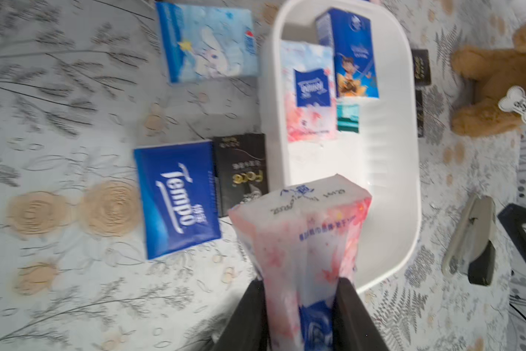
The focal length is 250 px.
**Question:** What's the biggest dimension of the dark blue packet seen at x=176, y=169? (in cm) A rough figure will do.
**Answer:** 7

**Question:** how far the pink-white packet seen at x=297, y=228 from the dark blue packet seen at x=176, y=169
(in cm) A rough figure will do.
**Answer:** 13

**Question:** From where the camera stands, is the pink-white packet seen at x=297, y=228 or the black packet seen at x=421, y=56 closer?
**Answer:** pink-white packet

